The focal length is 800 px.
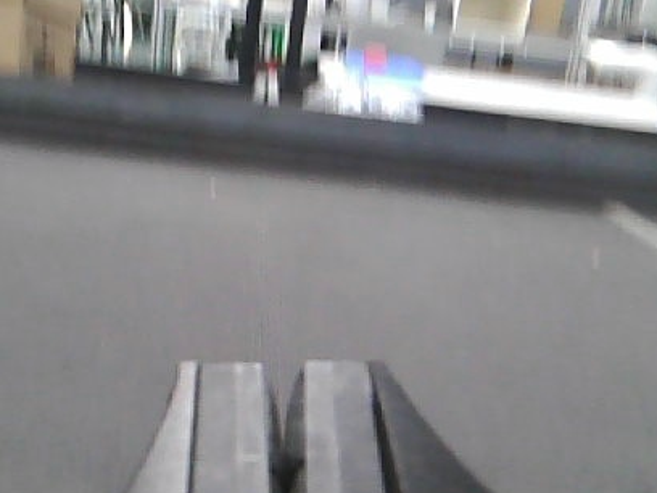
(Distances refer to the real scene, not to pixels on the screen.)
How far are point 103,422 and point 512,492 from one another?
20.7cm

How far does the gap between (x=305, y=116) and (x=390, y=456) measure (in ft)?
2.792

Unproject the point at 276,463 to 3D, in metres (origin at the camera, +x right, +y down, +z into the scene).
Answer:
(-0.006, 0.025, 0.093)

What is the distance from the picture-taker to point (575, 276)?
718 millimetres

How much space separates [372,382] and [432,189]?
0.842 meters

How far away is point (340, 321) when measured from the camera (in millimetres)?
563

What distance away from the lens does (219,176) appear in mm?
886

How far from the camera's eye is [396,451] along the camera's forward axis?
0.094 m

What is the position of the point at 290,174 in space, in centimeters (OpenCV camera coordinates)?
(-4.4, -8.4, 92.8)

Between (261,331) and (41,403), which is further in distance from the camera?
(261,331)

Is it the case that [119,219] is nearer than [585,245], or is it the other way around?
[119,219]

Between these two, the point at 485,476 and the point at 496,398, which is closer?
the point at 485,476

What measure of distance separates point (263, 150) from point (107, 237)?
31.9 cm

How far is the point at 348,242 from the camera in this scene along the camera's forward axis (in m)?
0.722

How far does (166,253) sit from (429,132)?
41.1cm

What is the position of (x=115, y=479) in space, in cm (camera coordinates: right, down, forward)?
(-9.7, 10.6, 36.6)

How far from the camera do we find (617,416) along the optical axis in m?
0.491

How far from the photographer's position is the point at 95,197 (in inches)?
29.88

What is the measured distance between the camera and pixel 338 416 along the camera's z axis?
4.00 inches

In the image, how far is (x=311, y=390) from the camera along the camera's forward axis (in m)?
0.105

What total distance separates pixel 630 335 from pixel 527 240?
201 mm

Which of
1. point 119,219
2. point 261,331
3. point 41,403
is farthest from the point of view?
point 119,219

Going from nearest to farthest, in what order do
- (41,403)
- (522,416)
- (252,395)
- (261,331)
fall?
1. (252,395)
2. (41,403)
3. (522,416)
4. (261,331)
